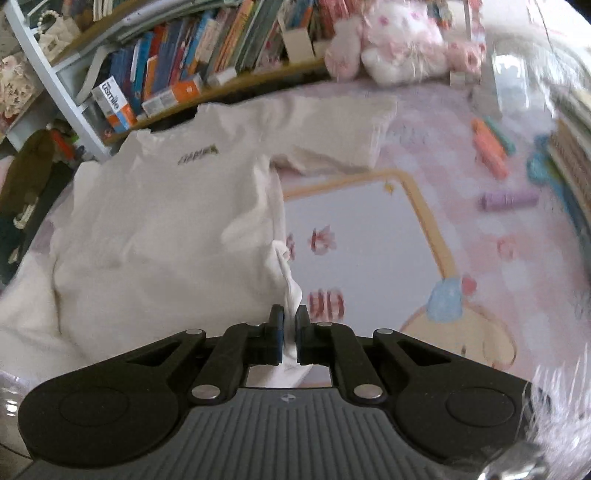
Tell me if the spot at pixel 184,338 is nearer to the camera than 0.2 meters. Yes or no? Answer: Yes.
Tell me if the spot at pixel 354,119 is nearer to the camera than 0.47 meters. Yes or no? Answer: Yes.
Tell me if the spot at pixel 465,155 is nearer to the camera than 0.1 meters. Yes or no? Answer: No.
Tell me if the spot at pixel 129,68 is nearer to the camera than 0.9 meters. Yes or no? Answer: Yes.
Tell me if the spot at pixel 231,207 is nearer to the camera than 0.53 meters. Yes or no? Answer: Yes.
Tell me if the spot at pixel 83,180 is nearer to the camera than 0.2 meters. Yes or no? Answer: No.
